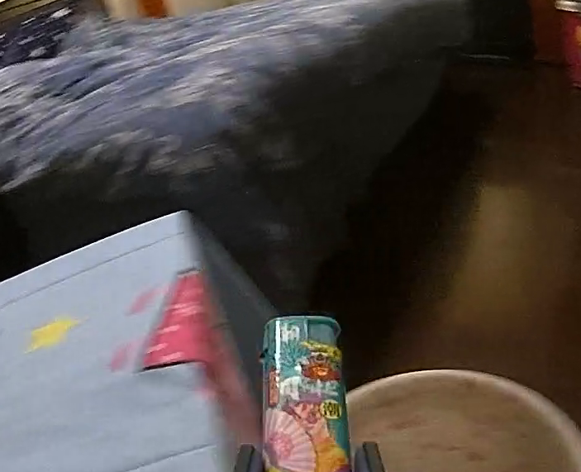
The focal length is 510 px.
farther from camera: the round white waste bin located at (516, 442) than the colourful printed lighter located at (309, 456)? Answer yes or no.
Yes.
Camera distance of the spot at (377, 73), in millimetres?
Approximately 1073mm.
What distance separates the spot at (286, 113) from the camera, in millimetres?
Approximately 776mm.
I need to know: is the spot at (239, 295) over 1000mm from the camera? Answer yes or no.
No.
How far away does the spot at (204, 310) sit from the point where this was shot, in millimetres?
Approximately 380mm.
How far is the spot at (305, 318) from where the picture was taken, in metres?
Approximately 0.147m.
